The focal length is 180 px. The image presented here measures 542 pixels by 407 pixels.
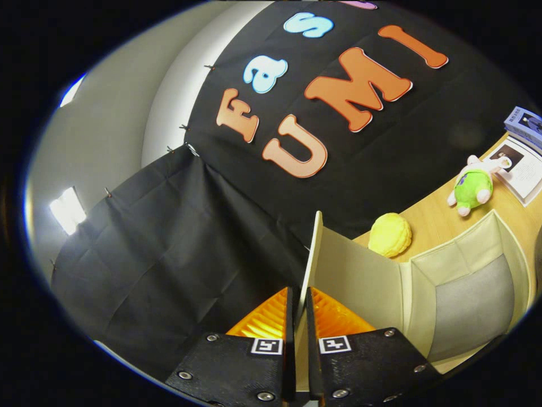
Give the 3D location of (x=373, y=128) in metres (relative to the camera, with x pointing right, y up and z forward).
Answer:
(0.384, 0.342, 0.584)

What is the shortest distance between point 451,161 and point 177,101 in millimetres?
1713

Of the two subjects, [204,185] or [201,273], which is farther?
[204,185]

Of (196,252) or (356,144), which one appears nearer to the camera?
(356,144)

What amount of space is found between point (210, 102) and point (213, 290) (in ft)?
3.89

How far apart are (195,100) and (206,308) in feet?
4.62

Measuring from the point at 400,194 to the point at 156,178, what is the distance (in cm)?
134.9

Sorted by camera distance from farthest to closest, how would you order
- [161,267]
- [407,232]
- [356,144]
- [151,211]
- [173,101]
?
[173,101] → [151,211] → [161,267] → [356,144] → [407,232]

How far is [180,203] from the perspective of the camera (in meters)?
1.00

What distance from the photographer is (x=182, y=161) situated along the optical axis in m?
1.14

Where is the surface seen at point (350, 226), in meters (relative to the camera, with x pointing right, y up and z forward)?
(0.421, -0.139, 0.916)

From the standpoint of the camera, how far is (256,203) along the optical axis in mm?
1174

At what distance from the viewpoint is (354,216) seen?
0.86m

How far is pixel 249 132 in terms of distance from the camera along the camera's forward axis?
2.956 ft

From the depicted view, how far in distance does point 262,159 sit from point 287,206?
33.7cm

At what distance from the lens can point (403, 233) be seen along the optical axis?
0.47 meters

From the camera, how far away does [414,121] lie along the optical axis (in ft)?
1.54

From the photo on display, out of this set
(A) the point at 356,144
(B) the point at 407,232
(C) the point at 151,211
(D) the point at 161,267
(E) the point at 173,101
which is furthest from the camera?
(E) the point at 173,101

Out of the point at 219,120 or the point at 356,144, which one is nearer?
the point at 356,144

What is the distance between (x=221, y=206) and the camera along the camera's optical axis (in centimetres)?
107.0

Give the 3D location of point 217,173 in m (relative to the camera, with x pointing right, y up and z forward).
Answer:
(-0.354, 0.227, 1.172)

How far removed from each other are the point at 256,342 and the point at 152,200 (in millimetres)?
1121

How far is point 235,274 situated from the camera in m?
0.88
